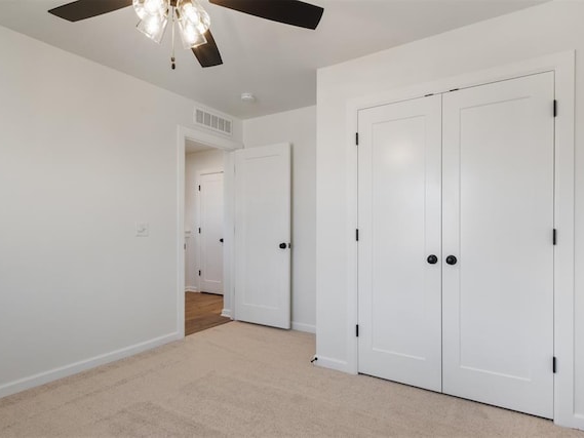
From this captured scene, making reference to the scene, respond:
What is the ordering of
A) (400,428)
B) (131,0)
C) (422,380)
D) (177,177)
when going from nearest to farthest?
(131,0) → (400,428) → (422,380) → (177,177)

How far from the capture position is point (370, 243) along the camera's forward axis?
105 inches

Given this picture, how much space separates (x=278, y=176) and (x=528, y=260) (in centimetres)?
258

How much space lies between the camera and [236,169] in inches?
168

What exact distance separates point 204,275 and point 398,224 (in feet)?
14.3

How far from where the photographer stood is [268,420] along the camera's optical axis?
6.78 feet

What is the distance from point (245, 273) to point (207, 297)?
1785 mm

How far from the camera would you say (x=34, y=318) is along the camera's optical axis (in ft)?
8.24

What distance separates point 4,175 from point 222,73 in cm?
180

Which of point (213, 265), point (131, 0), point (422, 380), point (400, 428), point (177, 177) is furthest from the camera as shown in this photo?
point (213, 265)

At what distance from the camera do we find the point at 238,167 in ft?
13.9

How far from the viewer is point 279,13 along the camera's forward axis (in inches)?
62.8

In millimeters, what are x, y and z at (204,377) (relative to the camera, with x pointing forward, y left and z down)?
(2641, 670, 1224)

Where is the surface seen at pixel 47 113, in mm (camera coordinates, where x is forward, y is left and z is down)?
(2594, 1828, -792)

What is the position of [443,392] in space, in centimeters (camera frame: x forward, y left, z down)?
(235, -106, 121)

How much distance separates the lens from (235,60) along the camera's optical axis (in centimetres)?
277

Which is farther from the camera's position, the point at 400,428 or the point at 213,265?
the point at 213,265

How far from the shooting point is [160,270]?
3.39 meters

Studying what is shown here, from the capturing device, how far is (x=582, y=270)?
1933 mm

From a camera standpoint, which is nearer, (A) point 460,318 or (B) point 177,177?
(A) point 460,318

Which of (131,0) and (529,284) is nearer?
(131,0)

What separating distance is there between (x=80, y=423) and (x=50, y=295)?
1.01 m

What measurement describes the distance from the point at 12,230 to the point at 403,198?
278 centimetres
